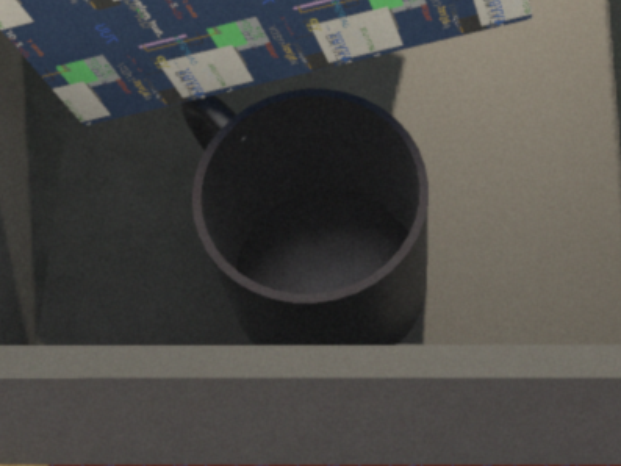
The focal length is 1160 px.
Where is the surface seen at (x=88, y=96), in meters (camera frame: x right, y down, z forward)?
(-0.080, -0.050, 0.426)

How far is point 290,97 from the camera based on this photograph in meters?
0.415

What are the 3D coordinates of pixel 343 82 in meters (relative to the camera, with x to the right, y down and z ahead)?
(0.015, -0.067, 0.512)

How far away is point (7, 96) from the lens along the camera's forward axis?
44.3 cm

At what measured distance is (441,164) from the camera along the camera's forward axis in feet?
1.613

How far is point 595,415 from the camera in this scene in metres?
0.370

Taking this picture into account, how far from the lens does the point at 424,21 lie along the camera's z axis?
0.399 m

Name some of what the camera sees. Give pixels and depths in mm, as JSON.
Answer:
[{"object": "mug", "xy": [313, 216], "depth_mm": 483}]

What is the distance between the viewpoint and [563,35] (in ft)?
1.679

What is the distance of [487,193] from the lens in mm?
485

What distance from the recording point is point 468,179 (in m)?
0.488

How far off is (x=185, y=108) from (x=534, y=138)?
15.1 centimetres
